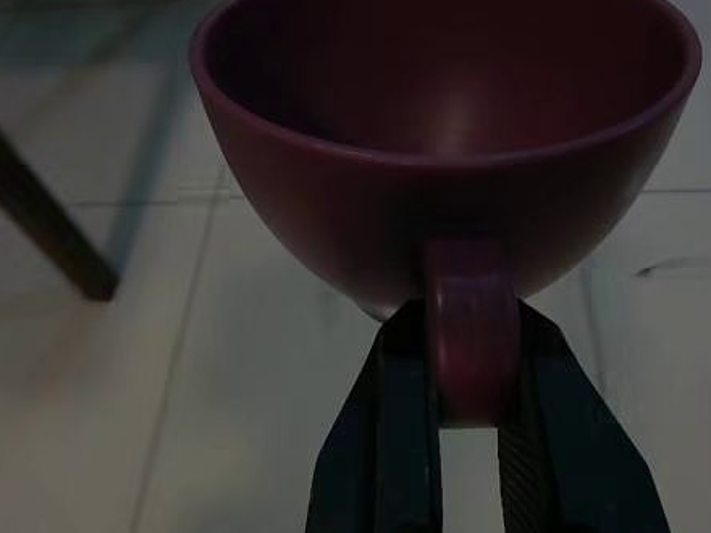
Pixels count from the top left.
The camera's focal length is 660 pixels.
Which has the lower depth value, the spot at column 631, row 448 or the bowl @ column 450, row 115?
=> Looks like the spot at column 631, row 448.
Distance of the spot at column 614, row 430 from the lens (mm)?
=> 77 mm, roughly.
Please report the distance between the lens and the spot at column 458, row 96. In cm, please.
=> 16.8 cm or so.
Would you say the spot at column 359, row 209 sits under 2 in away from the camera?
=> no
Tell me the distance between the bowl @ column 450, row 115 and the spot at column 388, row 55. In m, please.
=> Just about 0.022 m.
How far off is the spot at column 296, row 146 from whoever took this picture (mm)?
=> Roughly 92 mm.
